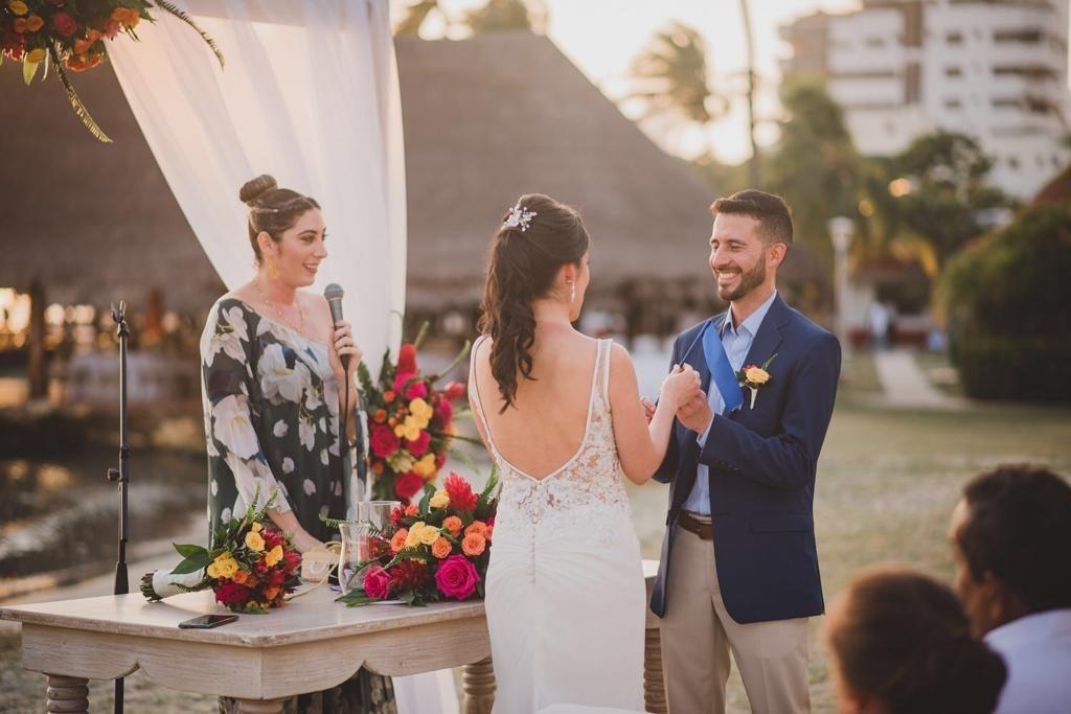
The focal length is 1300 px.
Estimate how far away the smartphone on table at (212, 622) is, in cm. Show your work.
Edges: (179, 623), (238, 620)
Physical size ≈ 16.7 cm
Size in pixels = √((238 - 179)² + (623 - 620)²) = 59 px
Depth = focal length · physical size / size in pixels = 1300 · 16.7 / 59 = 368.0 cm
